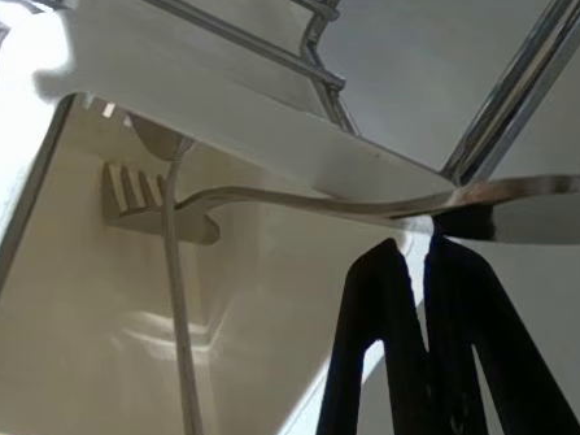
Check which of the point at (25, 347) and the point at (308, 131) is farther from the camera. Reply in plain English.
The point at (25, 347) lies farther out.
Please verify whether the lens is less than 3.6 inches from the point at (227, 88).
No.
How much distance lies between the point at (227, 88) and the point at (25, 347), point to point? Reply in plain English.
I'd say 3.0 inches.
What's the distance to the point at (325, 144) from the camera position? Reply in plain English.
Its depth is about 5.4 inches.
